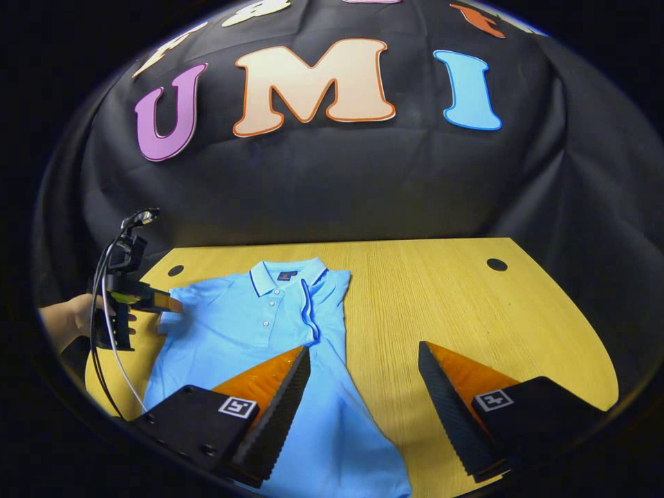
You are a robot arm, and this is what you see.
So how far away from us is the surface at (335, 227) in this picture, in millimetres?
555 mm

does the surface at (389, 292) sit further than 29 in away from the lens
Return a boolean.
False

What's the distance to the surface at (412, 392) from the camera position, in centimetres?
21.4 cm

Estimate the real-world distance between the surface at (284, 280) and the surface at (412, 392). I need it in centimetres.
34.4 cm

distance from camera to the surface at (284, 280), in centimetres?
46.0 cm

